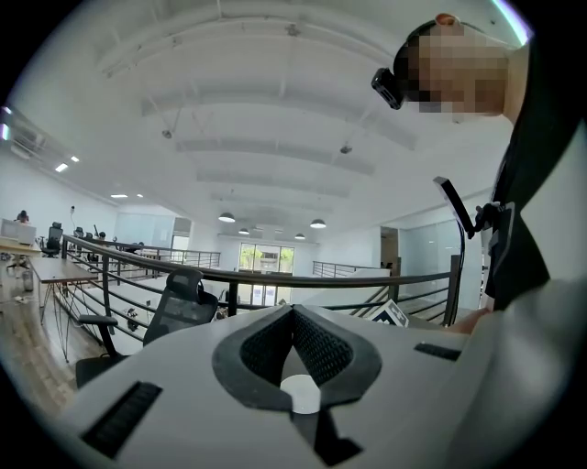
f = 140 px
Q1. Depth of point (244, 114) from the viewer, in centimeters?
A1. 220.5 centimeters

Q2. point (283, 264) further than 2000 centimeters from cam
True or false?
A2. False

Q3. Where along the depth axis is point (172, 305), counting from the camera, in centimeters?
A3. 63.5 centimeters

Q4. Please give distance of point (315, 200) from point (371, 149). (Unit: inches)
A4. 115.4 inches

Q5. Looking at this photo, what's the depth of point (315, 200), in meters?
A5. 5.452 meters

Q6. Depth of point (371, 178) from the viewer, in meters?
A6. 3.776 meters

